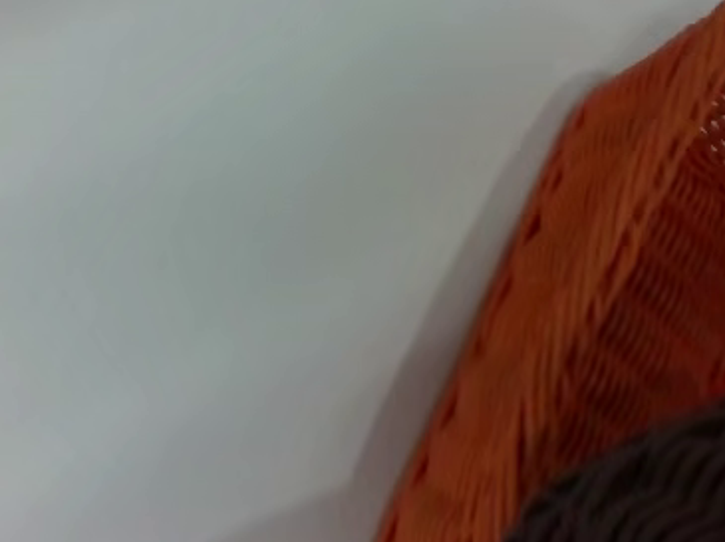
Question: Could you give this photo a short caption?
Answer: Orange woven basket on white surface

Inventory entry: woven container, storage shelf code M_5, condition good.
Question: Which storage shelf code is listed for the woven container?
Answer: The listed storage shelf code is M_5.

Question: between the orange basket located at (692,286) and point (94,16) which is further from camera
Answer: orange basket located at (692,286)

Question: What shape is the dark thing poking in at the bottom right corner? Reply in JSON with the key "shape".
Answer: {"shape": "rounded, with a ridged surface"}

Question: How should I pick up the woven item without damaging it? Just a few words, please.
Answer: Grip the rim gently

